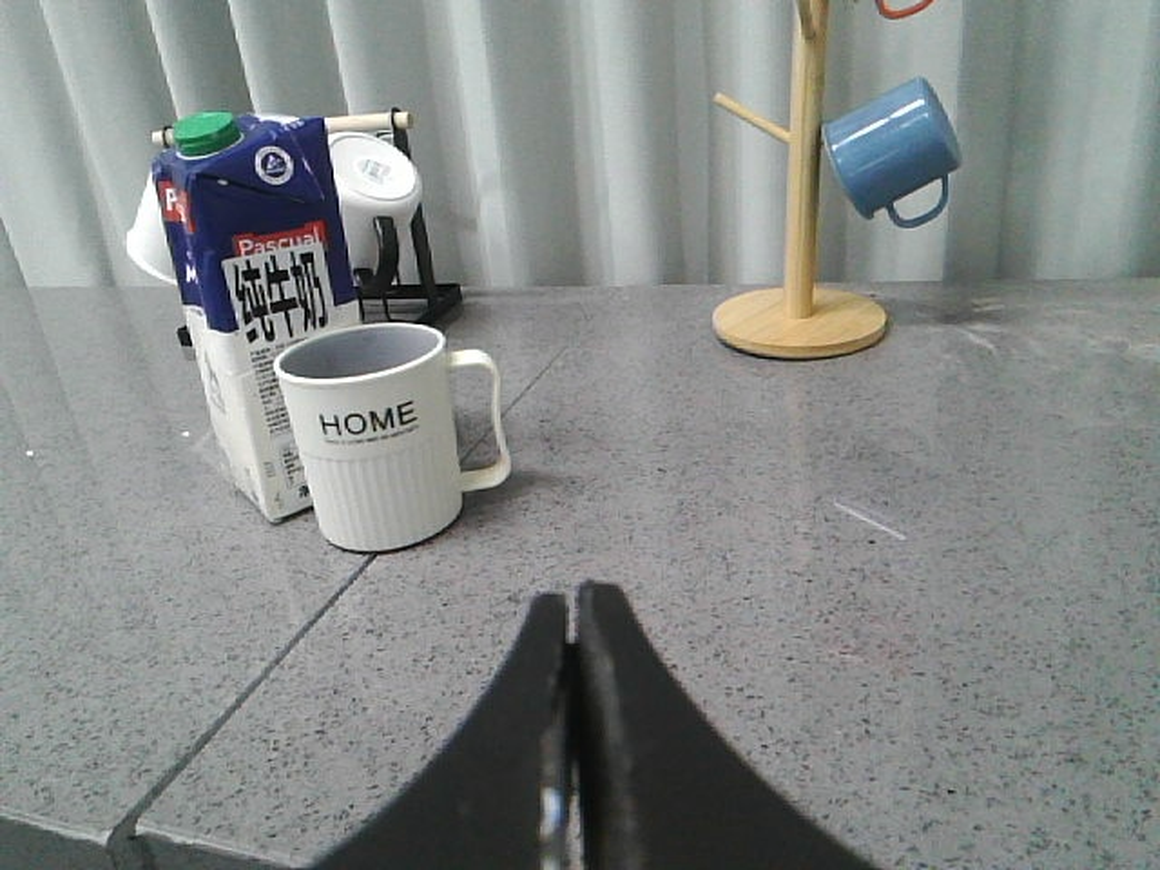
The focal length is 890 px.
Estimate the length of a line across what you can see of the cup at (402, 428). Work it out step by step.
Real size ~ 11.4 cm
Edge pixels: (374, 325), (431, 535)
Apparent size = sqrt((431 - 374)**2 + (535 - 325)**2) = 218 px
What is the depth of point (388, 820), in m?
0.066
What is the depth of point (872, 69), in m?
0.720
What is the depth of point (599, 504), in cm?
47.6
